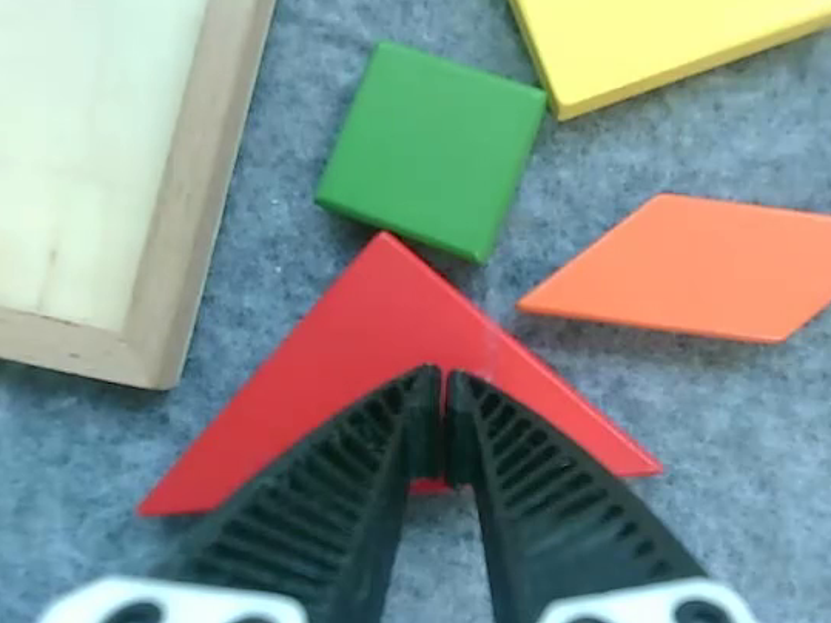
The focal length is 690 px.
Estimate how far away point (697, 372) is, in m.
0.136
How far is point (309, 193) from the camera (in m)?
0.142
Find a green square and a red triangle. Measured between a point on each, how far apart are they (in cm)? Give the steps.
Green square: pixel (432, 150), depth: about 13.3 cm
Red triangle: pixel (318, 401), depth: about 12.7 cm
Difference in the image plane: about 5.1 cm
Depth difference = 13.3 - 12.7 = 0.6 cm
Total distance = sqrt(difference in the image plane^2 + depth difference^2) = sqrt(5.1^2 + 0.6^2) = 5.1 cm
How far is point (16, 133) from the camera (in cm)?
14.2
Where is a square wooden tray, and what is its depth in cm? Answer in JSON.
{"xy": [205, 191], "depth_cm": 13.2}
